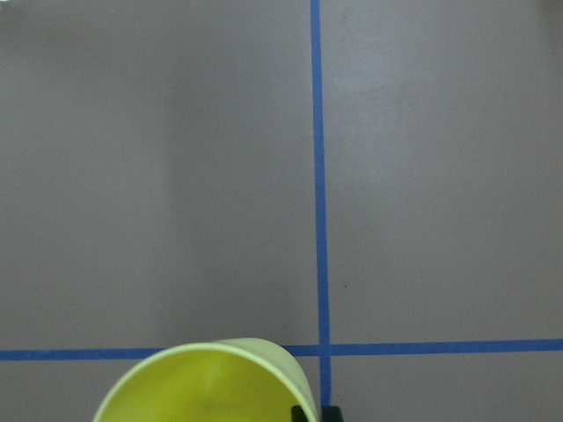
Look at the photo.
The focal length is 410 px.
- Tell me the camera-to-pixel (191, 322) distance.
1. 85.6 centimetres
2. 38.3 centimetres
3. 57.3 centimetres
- 2. 38.3 centimetres
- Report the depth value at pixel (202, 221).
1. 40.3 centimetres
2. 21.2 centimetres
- 1. 40.3 centimetres
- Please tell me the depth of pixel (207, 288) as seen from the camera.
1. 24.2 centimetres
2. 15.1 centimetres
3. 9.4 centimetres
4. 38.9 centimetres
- 4. 38.9 centimetres
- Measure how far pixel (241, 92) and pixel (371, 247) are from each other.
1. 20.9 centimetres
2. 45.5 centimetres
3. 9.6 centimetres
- 1. 20.9 centimetres
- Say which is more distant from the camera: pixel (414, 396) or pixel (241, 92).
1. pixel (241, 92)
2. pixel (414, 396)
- 1. pixel (241, 92)
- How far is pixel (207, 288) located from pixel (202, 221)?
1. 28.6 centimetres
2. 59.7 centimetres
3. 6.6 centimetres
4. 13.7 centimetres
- 3. 6.6 centimetres
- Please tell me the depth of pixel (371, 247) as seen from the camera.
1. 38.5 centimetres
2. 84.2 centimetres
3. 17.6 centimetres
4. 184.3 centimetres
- 1. 38.5 centimetres
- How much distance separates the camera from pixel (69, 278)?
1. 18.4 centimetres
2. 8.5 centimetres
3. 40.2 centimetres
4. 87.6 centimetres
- 3. 40.2 centimetres
